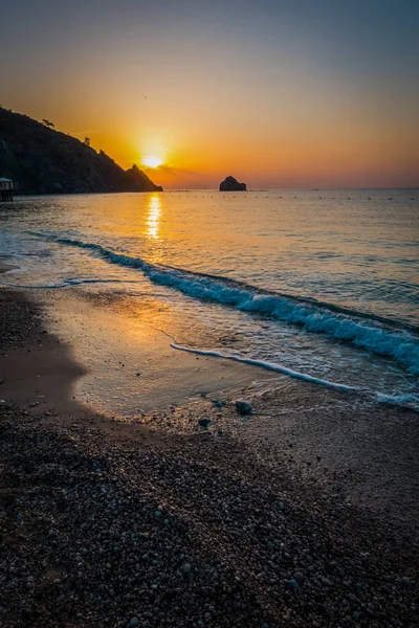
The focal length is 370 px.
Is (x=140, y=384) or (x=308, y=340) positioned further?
(x=308, y=340)

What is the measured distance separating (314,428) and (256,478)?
173 centimetres

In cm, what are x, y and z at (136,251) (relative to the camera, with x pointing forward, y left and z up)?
(2584, 505, 433)

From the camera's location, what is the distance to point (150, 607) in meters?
3.21

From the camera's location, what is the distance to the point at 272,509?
441 centimetres

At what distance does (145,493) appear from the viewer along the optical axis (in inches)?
177

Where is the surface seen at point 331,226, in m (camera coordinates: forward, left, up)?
(45.59, -14.94, 10.71)

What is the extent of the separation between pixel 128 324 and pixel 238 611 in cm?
873

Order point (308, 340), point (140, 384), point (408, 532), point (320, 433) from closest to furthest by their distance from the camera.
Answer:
point (408, 532) < point (320, 433) < point (140, 384) < point (308, 340)

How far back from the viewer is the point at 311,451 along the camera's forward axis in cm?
562

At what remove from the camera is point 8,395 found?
692 cm

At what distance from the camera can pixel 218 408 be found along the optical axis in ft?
22.2

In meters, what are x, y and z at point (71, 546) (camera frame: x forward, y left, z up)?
(3.77, 1.40, -2.36)

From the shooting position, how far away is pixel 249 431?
19.9 ft

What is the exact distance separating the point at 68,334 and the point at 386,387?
802cm

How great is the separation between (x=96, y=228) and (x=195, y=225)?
1324cm

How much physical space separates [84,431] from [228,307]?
8782mm

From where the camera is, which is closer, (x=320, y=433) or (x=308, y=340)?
(x=320, y=433)

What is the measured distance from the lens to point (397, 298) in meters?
14.5

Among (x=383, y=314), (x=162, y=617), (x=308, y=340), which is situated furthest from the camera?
(x=383, y=314)

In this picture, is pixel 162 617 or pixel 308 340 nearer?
pixel 162 617

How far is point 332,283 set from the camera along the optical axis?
17.0 meters

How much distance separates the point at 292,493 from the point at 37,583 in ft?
9.68
